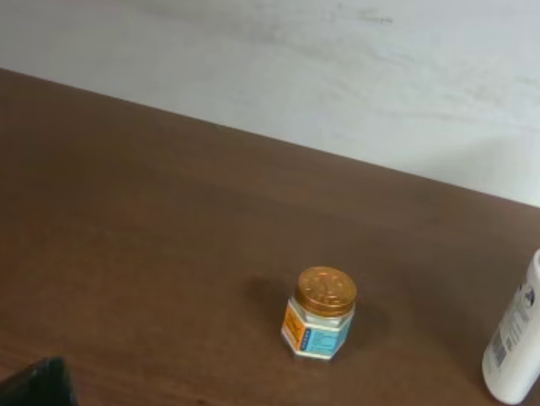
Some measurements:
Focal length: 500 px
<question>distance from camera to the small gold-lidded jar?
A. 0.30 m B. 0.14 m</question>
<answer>A</answer>
